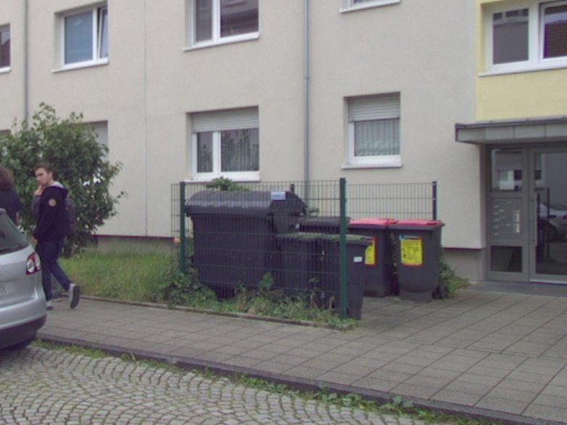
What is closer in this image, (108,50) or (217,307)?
(217,307)

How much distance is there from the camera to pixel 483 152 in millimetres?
12468

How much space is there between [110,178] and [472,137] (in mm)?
6150

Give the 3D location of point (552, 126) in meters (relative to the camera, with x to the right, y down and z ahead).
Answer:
(3.57, -1.15, 11.01)

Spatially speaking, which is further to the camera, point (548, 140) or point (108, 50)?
point (108, 50)

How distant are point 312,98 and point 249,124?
1498mm

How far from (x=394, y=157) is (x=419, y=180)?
2.27 ft

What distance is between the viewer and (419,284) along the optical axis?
33.2ft

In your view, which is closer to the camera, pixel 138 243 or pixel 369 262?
pixel 369 262

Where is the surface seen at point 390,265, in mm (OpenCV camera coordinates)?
(1385, 701, 10427)

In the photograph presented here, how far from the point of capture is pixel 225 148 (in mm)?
15254

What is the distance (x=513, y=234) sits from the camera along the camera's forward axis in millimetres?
12583

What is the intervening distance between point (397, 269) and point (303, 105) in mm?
4217

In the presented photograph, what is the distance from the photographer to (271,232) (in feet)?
28.9

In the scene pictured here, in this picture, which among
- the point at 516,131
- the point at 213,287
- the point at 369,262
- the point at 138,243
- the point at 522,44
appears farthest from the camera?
the point at 138,243

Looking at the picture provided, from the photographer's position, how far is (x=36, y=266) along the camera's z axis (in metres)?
6.72

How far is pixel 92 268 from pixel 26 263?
4.21 meters

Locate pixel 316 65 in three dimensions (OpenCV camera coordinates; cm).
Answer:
(56, -261, 1372)

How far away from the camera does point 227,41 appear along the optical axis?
14480mm

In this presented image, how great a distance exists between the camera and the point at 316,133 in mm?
13716

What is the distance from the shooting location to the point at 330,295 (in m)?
8.55

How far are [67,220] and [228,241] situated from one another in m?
1.99

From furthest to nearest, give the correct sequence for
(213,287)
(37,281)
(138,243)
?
(138,243) > (213,287) > (37,281)
